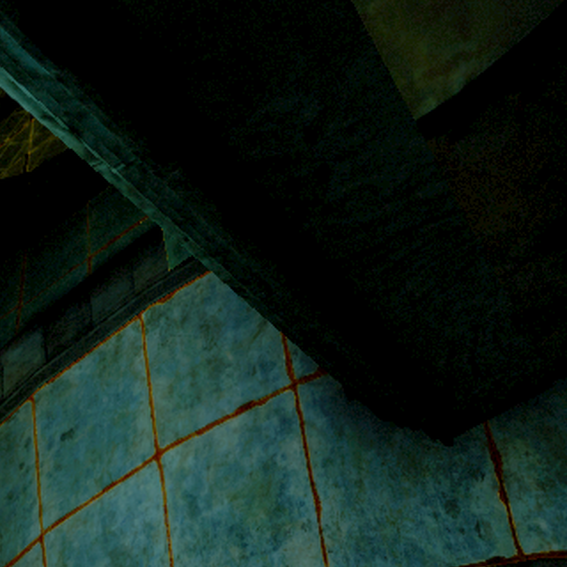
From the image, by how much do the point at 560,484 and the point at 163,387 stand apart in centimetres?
212

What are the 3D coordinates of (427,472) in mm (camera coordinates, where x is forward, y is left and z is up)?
(2408, -571, -749)

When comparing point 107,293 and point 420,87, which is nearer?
point 420,87

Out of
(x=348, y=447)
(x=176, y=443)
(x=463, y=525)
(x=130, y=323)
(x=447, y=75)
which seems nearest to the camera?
(x=447, y=75)

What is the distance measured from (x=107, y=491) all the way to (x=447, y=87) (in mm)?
2891

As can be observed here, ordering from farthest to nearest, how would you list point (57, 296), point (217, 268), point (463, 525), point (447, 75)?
point (57, 296) > point (463, 525) > point (217, 268) > point (447, 75)

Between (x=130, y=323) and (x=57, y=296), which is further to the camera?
(x=57, y=296)

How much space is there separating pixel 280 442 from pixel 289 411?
5.9 inches

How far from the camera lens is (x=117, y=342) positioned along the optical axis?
3852mm

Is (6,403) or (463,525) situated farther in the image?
(6,403)

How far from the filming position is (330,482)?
259 centimetres

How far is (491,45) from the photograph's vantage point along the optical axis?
1.18m

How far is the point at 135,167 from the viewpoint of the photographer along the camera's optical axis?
124cm

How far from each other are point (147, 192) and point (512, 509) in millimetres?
1768

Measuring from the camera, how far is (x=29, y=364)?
4274mm

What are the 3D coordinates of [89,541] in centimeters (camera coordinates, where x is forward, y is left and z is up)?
(311, 106, -137)

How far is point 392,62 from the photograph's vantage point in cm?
114

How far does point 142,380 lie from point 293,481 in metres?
1.29

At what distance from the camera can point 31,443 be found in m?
3.78

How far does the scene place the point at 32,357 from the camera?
430cm

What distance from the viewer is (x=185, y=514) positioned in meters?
2.89

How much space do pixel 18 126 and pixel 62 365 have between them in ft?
23.6

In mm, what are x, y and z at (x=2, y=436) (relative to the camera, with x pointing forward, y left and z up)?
(3980, 1999, -1068)
